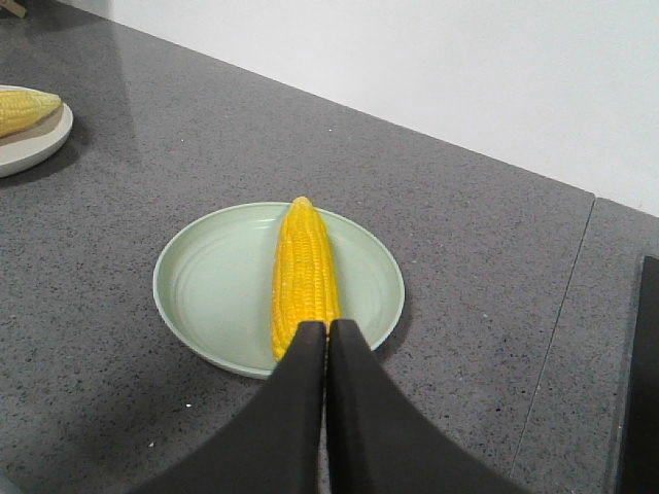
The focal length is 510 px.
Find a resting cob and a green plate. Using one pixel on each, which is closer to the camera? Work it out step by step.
Resting cob: pixel (305, 293), depth ≈ 35.7 cm
Green plate: pixel (213, 270), depth ≈ 40.8 cm
Depths: 35.7 < 40.8
Closer to the camera: resting cob
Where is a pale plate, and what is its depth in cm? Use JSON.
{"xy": [24, 149], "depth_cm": 51.3}
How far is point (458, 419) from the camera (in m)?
0.327
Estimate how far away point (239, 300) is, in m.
0.384
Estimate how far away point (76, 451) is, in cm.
28.4
